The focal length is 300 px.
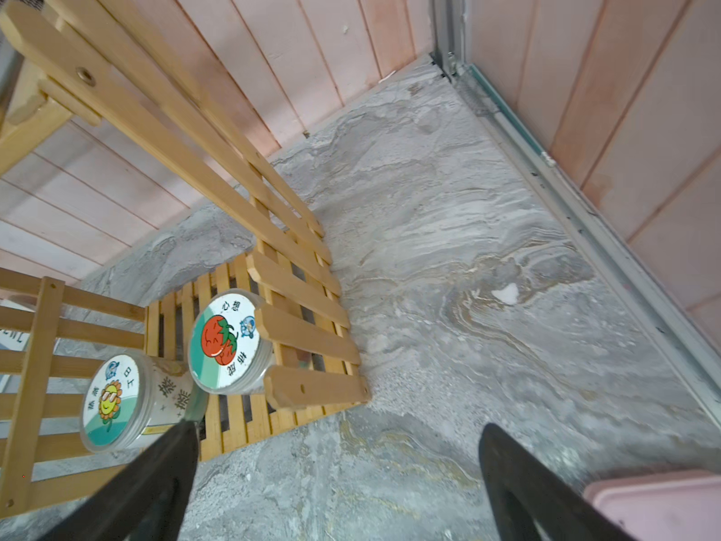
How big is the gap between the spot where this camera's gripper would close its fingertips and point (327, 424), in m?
0.24

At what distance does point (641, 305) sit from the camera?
27.5 cm

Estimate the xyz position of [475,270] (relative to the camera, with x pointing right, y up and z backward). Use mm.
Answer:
(113, 0, -313)

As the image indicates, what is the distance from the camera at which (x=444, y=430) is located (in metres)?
0.28

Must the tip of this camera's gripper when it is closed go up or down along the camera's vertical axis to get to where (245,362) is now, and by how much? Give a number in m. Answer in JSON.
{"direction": "down", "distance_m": 0.020}

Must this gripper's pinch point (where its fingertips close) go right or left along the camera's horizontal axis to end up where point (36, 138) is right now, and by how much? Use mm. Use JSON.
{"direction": "left", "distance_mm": 157}

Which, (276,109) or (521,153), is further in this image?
(276,109)

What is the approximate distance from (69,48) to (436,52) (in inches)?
17.17

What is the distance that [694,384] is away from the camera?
0.790 feet

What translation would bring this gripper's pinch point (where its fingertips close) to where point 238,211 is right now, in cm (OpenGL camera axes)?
(-7.2, 8.5, -9.2)

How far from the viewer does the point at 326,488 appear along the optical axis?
0.29 m

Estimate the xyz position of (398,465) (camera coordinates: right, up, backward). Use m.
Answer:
(0.033, -0.165, -0.279)

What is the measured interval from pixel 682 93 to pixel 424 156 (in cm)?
21.2

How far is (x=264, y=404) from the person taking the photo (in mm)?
306

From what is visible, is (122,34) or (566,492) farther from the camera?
(122,34)

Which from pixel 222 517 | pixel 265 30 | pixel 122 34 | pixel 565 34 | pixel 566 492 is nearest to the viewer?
pixel 566 492

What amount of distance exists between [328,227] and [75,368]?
1.057 feet

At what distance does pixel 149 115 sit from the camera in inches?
5.61

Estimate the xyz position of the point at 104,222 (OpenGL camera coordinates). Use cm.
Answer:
(-44.5, 7.8, -48.9)

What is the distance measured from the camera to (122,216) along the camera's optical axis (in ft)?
1.60

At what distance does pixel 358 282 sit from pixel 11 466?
0.35m

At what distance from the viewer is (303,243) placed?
30.0 centimetres

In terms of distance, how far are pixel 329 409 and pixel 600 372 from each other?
230 mm

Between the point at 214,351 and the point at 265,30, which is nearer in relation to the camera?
the point at 214,351

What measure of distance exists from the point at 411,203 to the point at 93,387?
0.37 m

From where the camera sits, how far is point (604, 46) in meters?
0.25

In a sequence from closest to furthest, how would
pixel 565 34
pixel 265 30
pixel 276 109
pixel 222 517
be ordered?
pixel 565 34 → pixel 222 517 → pixel 265 30 → pixel 276 109
